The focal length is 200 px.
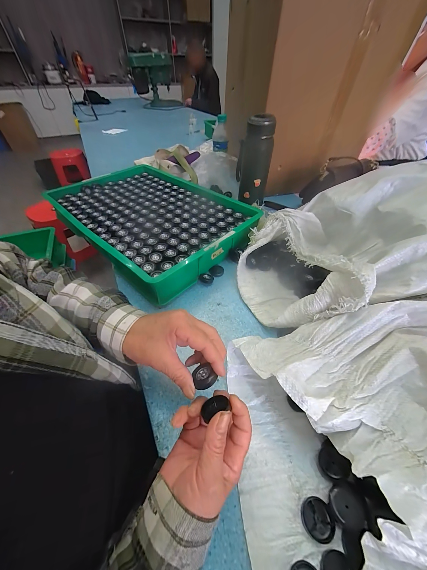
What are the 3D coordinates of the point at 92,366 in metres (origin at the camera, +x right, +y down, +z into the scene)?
(-0.119, 0.080, 0.199)

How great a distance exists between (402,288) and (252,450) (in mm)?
318

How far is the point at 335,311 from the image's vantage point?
0.325 meters

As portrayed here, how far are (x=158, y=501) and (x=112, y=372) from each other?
12.3 centimetres

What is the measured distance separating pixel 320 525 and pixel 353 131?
99.0cm

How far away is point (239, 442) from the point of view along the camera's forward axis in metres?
0.212

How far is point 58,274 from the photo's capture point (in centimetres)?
26.6

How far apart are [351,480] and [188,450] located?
19.1 cm

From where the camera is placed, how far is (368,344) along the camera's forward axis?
29.2 centimetres

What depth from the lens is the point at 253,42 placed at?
1.848ft

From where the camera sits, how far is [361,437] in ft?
0.755

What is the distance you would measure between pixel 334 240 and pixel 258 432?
1.390ft

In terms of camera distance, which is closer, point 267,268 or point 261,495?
point 261,495

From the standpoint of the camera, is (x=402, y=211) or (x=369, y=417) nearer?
(x=369, y=417)

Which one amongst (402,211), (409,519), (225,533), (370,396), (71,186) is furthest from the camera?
(71,186)

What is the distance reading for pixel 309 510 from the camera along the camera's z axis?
22.0 centimetres

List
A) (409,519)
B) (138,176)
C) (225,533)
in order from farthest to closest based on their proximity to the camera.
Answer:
(138,176) → (225,533) → (409,519)

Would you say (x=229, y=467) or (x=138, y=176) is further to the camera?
(x=138, y=176)

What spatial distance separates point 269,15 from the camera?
512 millimetres

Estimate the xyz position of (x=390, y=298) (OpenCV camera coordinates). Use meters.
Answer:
(0.269, 0.021, 0.308)

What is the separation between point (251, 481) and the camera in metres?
0.240

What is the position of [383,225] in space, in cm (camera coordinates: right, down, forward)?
(35.1, -12.4, 42.0)

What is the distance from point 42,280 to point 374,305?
467 millimetres
